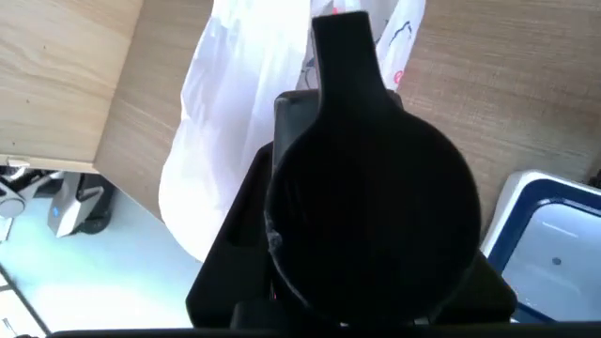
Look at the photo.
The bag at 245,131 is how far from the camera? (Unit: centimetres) 34.9 cm.
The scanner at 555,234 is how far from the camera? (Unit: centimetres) 19.8 cm.
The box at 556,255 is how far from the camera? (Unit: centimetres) 19.7 cm.
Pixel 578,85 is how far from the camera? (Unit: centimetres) 23.0 cm.
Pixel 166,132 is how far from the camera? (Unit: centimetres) 43.7 cm.
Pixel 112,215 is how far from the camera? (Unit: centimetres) 168.4 cm.
